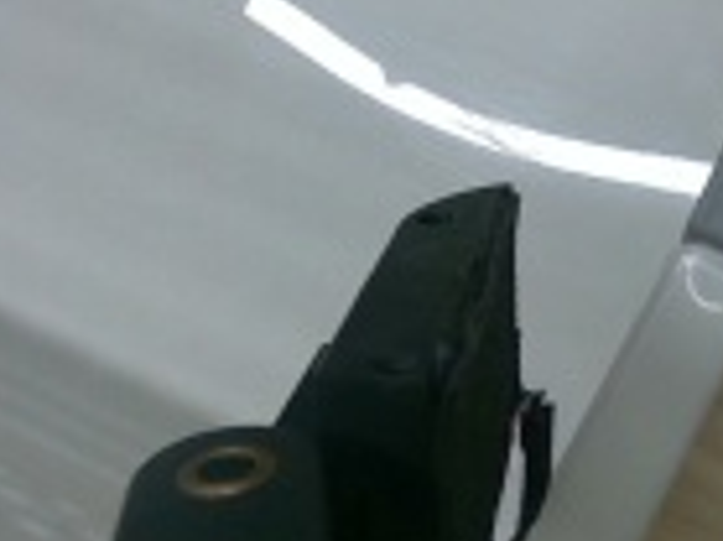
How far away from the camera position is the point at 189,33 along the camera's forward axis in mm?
249

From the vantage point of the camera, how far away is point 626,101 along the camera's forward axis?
0.707ft

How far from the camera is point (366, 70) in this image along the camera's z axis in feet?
0.77

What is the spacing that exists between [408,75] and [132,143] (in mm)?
56

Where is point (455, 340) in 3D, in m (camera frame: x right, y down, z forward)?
(0.007, 0.005, 0.078)

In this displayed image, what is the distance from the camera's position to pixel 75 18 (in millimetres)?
258

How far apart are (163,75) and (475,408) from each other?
17.8cm

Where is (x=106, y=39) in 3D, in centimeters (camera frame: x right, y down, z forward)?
(-5.1, -4.9, 25.3)

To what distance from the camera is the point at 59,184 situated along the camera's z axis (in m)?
0.24

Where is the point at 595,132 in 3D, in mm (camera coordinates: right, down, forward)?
(45, -27, 215)

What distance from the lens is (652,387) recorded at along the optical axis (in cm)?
11.2

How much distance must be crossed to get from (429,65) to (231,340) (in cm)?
6.6

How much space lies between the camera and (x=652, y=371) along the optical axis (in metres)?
0.11

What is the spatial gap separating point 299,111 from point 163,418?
2.52 inches

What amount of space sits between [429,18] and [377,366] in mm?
170

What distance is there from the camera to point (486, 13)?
0.23m

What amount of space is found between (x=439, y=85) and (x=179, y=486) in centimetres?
16.6

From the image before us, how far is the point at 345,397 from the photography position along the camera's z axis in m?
0.07
